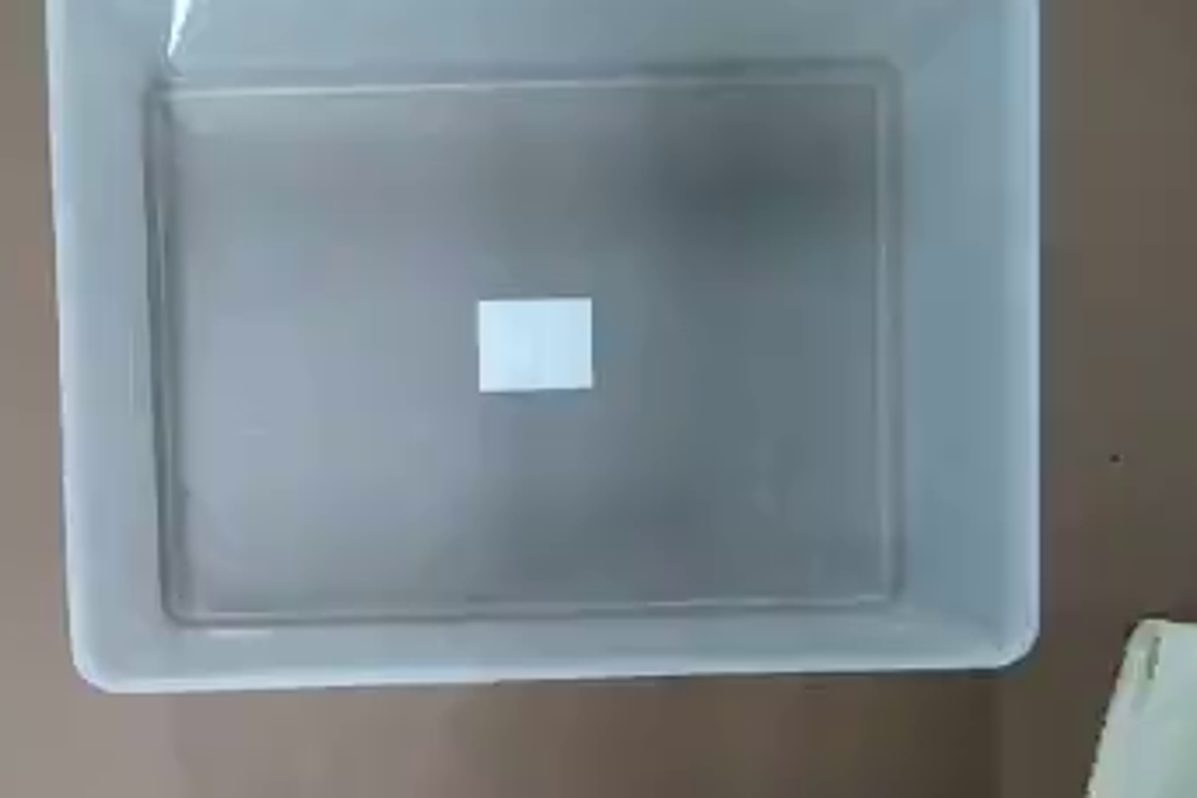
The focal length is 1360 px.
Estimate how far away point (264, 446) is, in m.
0.551
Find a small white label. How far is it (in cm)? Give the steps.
Pixel: (537, 344)
Opposite edges: (477, 344), (589, 344)
Size in the image = 589 - 477 = 112 px
True size ≈ 4.5 cm
Distance from the camera = focal length * true size / size in the image = 1360 * 4.5 / 112 = 54.6 cm
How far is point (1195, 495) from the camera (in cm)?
54.9
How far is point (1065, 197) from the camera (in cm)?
54.1
